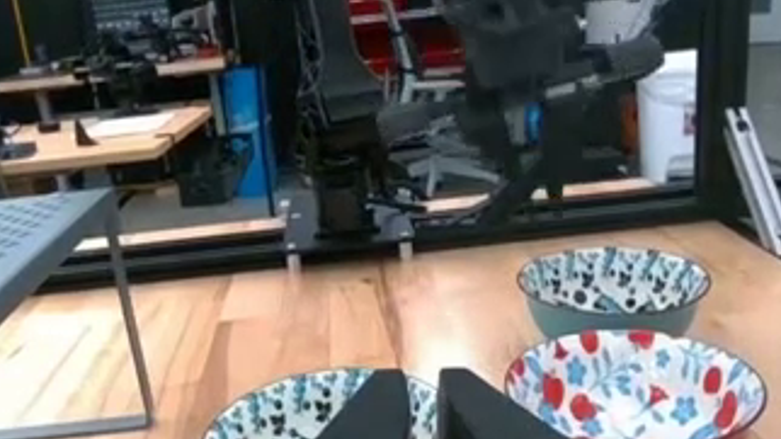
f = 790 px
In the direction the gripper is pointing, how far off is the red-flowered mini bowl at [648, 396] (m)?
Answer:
Around 0.281 m to go.
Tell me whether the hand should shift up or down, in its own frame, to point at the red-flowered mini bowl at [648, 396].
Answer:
You'd move down.
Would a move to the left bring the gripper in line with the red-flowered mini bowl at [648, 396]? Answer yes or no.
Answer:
No.
